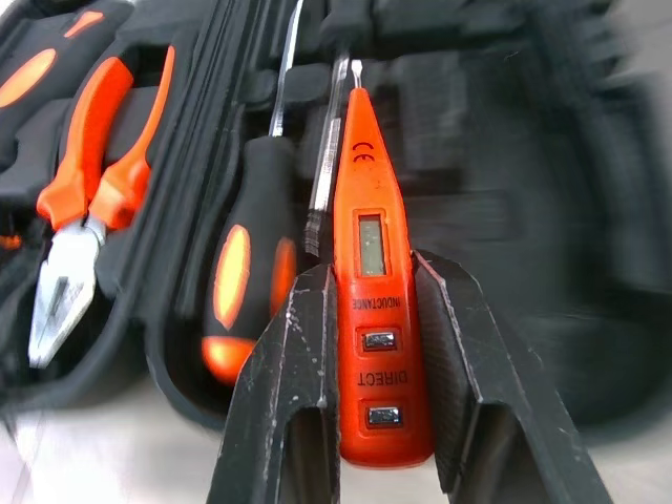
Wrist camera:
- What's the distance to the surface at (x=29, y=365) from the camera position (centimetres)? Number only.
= 12.4
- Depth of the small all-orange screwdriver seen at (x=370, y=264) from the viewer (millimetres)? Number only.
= 90
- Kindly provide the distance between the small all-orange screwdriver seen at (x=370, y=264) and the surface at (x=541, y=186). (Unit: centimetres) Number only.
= 6.7
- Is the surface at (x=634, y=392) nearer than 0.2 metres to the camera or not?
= yes
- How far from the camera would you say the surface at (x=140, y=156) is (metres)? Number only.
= 0.149
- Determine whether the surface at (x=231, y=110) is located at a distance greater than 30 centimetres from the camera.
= no
